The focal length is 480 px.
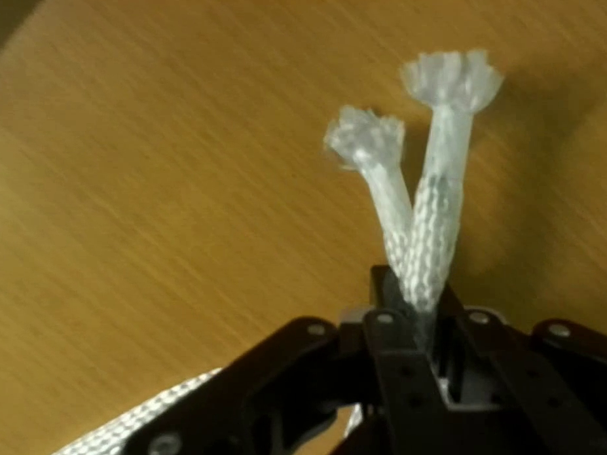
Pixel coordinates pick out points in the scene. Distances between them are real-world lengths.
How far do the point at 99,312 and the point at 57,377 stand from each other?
0.033 m

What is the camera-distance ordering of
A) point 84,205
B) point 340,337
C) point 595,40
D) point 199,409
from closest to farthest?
point 199,409 → point 340,337 → point 595,40 → point 84,205

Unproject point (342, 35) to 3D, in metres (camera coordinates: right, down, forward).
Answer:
(0.013, -0.065, 0.162)

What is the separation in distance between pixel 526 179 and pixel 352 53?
7.4 centimetres

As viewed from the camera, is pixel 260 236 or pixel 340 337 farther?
pixel 260 236

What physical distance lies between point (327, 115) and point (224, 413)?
0.353 feet

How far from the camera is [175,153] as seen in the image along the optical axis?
6.76 inches

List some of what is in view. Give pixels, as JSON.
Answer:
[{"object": "ropes", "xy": [435, 198]}]

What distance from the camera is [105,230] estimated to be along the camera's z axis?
0.178 m

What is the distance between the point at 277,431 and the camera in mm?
106

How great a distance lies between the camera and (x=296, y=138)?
16.8 cm

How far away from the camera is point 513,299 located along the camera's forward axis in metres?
0.171

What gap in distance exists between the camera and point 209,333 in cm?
18.1

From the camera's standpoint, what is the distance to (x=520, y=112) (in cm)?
16.1

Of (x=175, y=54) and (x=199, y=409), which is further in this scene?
(x=175, y=54)

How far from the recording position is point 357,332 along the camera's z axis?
5.07 inches

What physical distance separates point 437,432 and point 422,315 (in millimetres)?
64

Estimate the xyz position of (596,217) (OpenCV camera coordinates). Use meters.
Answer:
(0.102, -0.003, 0.164)
